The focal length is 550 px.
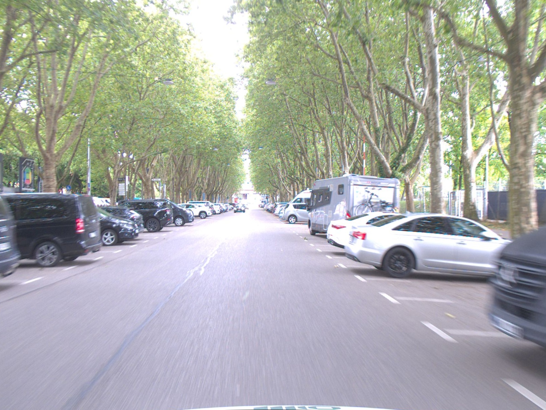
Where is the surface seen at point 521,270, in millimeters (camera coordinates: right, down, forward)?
(2440, 608, 5428)

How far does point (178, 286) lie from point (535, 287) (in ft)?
21.8

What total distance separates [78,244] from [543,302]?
12.1 metres

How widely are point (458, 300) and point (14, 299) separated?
7.64 meters

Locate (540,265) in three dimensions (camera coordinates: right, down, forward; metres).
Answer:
(2.53, 0.55, 5.24)

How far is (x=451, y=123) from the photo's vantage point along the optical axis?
64.7 meters

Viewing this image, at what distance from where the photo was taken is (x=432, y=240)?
40.5ft

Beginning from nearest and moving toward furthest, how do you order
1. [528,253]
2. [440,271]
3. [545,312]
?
[545,312] → [528,253] → [440,271]

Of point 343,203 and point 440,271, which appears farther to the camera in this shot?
point 343,203

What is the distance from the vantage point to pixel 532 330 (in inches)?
203

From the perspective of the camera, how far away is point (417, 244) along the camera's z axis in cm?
1232

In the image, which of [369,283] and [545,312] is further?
[369,283]

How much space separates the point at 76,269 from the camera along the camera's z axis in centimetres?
1409

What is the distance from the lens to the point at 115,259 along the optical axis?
16312mm

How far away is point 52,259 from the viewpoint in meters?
14.5

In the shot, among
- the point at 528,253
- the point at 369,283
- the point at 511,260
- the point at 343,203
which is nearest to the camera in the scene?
the point at 528,253

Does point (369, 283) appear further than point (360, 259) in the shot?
No

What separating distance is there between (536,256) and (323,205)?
21637 mm

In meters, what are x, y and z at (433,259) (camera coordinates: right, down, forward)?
(3.59, 1.16, 12.39)

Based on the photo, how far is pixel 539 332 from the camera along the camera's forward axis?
5082mm

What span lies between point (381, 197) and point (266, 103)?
31795 millimetres

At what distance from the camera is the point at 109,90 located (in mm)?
41208

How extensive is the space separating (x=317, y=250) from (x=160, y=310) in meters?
11.9
